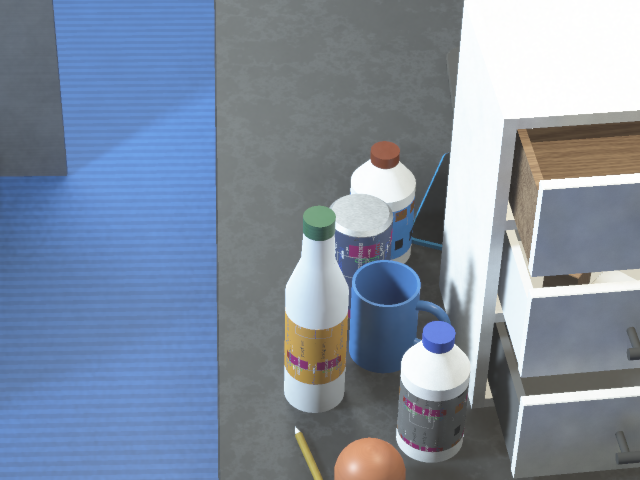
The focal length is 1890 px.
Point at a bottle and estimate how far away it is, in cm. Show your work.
Location: (316, 319)
Endpoints: (285, 308), (347, 309)
Size in the image = sqrt((347 - 285)^2 + (309 - 308)^2) = 62 px
True size: about 5.9 cm
Distance = focal length * true size / size in the image = 1890 * 5.9 / 62 = 179.9 cm
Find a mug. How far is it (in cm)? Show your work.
Location: (386, 315)
Endpoints: (349, 346), (419, 283)
Size in the image = sqrt((419 - 349)^2 + (346 - 283)^2) = 94 px
True size: about 10.0 cm
Distance = focal length * true size / size in the image = 1890 * 10.0 / 94 = 201.1 cm
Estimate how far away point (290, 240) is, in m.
2.049
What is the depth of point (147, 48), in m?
3.348
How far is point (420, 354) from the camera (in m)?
1.753
